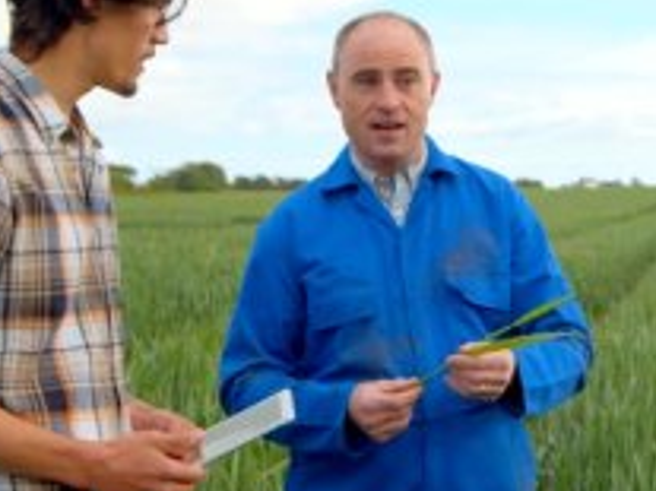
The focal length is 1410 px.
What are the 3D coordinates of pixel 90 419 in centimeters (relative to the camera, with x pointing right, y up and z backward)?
(-35, -26, -222)

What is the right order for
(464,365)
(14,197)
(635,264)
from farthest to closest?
(635,264) > (464,365) > (14,197)

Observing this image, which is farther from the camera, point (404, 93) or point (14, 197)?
point (404, 93)

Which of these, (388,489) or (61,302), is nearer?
(61,302)

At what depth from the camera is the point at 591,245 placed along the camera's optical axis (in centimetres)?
1935

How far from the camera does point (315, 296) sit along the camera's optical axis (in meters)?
3.13

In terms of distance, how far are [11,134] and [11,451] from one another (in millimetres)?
457

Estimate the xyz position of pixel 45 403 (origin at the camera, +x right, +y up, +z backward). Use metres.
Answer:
(-0.40, -0.23, -2.18)

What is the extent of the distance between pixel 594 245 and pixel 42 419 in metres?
17.6

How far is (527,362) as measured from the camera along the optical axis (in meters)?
2.94

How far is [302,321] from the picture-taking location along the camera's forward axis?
3240mm

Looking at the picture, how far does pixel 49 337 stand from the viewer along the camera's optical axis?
7.18 feet

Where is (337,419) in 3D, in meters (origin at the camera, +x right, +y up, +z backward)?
(0.02, -0.36, -2.94)

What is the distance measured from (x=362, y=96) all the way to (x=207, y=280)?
12138 mm

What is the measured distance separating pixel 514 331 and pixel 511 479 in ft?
1.13

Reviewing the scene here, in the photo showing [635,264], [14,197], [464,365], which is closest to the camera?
[14,197]

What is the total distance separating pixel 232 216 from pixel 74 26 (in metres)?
37.4

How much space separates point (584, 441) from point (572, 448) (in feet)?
0.25

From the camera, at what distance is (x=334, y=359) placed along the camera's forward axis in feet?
10.3

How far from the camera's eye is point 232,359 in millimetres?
3232

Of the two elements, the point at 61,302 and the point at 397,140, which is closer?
the point at 61,302

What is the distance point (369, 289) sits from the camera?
3.10 m

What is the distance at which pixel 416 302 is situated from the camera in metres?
3.11
